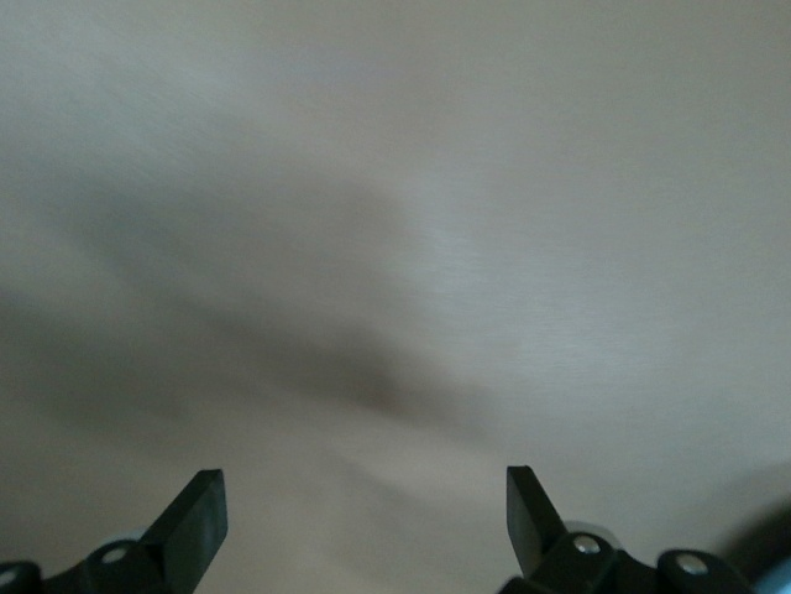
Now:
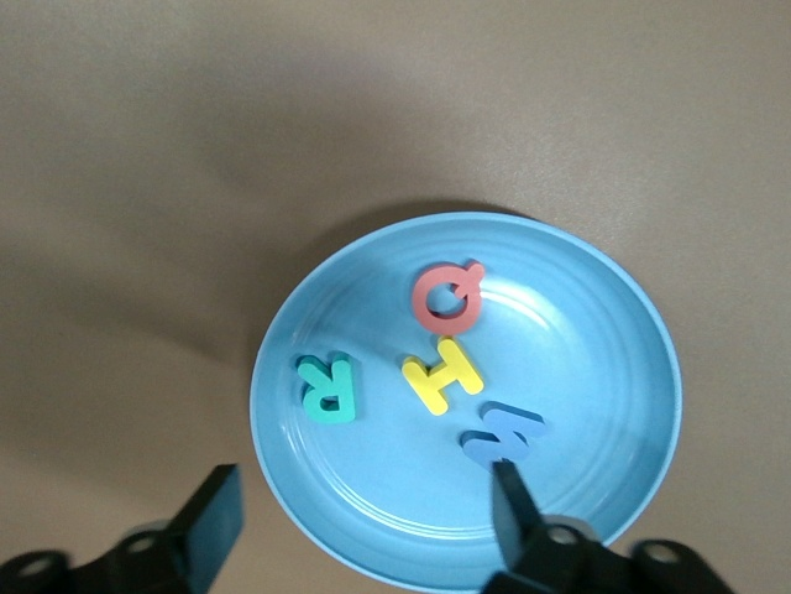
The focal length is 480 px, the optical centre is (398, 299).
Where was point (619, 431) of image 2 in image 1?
out of view
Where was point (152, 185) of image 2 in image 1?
[604, 460]
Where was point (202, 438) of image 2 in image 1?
out of view
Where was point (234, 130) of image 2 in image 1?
[693, 414]
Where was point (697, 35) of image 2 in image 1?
out of view
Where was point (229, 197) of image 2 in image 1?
[676, 474]
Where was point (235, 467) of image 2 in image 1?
on the gripper
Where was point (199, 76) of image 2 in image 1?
[672, 365]
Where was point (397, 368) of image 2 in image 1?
out of view
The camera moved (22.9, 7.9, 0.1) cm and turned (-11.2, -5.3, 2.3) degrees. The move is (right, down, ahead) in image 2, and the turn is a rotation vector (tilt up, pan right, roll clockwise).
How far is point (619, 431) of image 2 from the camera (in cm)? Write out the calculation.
In image 1: out of view, so can't triangulate
Depth by eye ≈ 23.0 cm
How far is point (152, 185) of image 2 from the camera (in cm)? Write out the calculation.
In image 1: (604, 460)
Lens distortion: small
Corrected for the turn = (604, 460) rotated by (11.2, 5.3, -2.3) degrees = (653, 356)
Shift in x = 653 − 152 = 501 px
Pixels from centre = 653 − 398 = 255 px
Depth = (focal length × move right − pixels from centre × move ahead) ÷ shift = (480 × 22.9 − 255 × 0.1) ÷ 501 = (10992 − 25.5) ÷ 501 = 10966.5 ÷ 501 = 21.9 cm
